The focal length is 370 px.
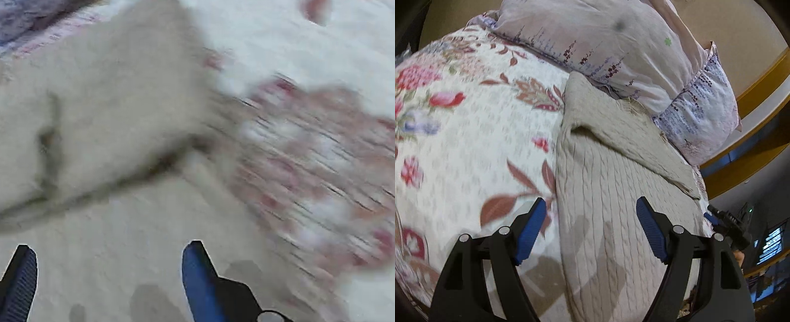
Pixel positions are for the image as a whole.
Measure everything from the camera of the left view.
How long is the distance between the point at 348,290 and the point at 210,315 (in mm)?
77

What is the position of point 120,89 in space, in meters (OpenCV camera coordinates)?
(-0.045, -0.043, 0.212)

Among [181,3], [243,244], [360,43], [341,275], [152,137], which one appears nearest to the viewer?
[341,275]

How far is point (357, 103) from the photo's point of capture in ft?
0.59

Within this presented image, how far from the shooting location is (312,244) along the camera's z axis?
0.15m

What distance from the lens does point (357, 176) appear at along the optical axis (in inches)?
6.31

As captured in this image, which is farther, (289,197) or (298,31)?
(298,31)

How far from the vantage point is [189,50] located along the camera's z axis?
8.08 inches

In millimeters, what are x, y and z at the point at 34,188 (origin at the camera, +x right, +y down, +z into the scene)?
(-93, 16, 194)

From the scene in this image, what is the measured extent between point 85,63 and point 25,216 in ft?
0.39

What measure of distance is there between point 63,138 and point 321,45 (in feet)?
0.56

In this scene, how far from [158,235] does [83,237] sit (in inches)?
1.70

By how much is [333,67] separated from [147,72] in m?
0.11

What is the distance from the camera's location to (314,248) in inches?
5.88

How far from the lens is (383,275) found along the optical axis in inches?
5.24

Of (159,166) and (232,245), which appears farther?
(159,166)

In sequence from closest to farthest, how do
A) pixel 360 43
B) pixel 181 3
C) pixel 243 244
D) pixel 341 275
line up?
pixel 341 275, pixel 243 244, pixel 360 43, pixel 181 3

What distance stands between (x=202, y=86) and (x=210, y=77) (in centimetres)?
1.3

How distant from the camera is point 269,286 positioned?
14.5 centimetres

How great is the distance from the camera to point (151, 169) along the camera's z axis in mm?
194

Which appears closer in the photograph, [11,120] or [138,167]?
[138,167]

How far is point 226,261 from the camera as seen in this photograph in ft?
0.52

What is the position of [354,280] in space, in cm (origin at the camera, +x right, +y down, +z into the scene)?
(6.8, 4.8, 13.7)
